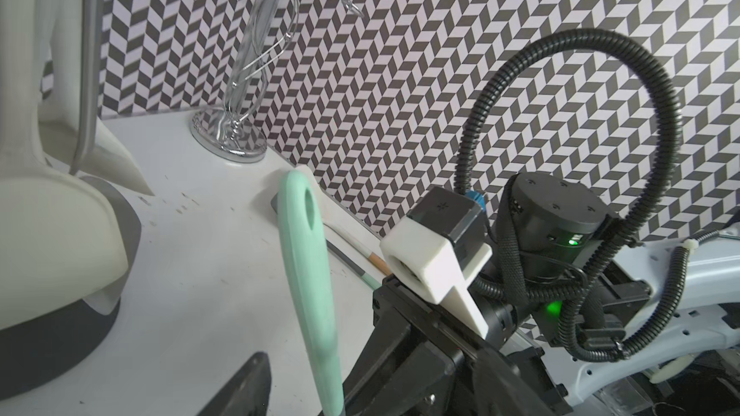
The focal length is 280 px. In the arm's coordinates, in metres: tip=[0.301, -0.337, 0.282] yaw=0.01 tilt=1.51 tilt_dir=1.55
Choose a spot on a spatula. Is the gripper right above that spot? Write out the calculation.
Spatula: at (27, 243)
Going straight down, the gripper lands at: (335, 383)
Offset right in the image ≈ -0.163 m
Offset up in the image ≈ 0.077 m
Image right, in the arm's axes = (cos(yaw), sin(yaw)) = (cos(0.01), sin(0.01)) = (1.000, 0.010)
Image up, in the arm's axes = (-sin(yaw), cos(yaw)) = (-0.010, 1.000)
Move = offset right × image right + offset up × image up = -0.163 × (1.000, 0.010) + 0.077 × (-0.010, 1.000) = (-0.164, 0.075) m
Target = tip + move = (0.301, -0.337) + (-0.164, 0.075) = (0.137, -0.262) m
Length of the move = √((-0.164)² + 0.075²) = 0.180 m
Lined up (within 0.02 m)? 0.180 ≥ 0.02, so no
